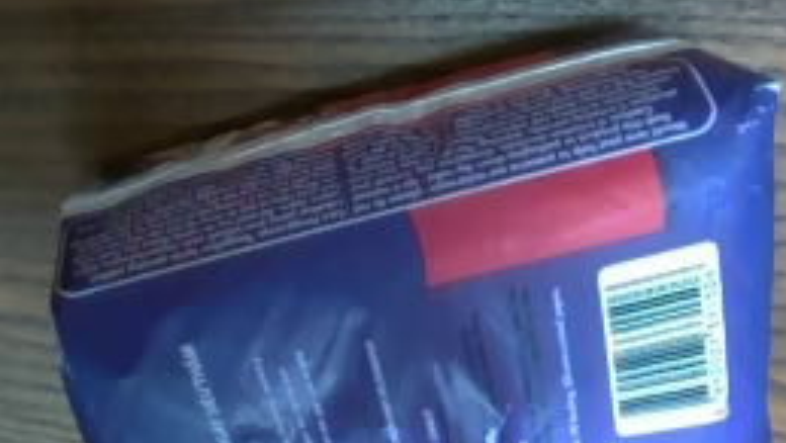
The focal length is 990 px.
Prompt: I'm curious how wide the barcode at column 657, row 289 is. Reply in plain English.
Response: Probably around 0.7in.

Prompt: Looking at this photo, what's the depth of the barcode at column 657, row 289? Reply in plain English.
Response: Roughly 6.1in.

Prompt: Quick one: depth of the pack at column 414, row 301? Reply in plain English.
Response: Depth: 6.1in.

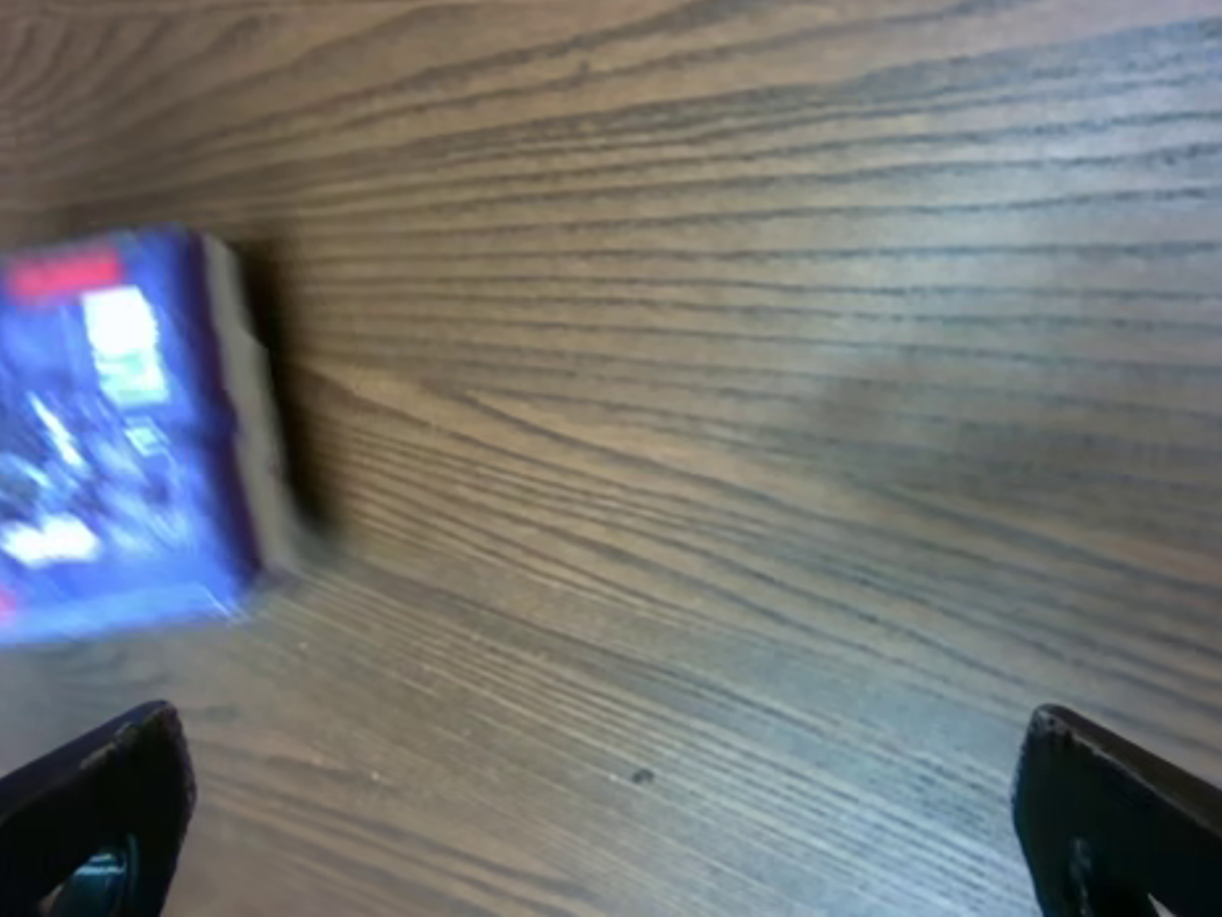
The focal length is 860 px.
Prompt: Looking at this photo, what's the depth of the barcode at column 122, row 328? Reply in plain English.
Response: Roughly 10.7in.

